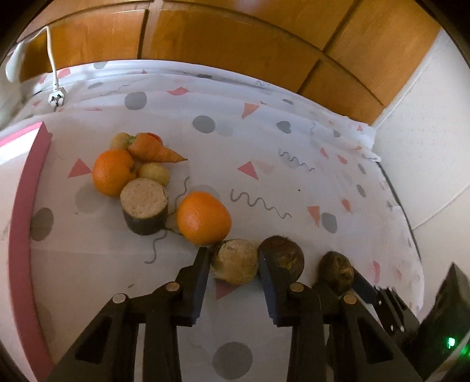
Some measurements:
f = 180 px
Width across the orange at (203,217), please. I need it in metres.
Roughly 0.041 m
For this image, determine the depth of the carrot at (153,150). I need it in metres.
Roughly 0.130 m
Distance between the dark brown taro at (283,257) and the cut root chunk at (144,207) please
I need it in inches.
Roughly 4.2 in
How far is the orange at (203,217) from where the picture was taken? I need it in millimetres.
Roughly 114 mm
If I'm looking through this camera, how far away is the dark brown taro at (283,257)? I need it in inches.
Roughly 5.1 in
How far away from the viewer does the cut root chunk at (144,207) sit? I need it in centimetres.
Roughly 10.9 cm
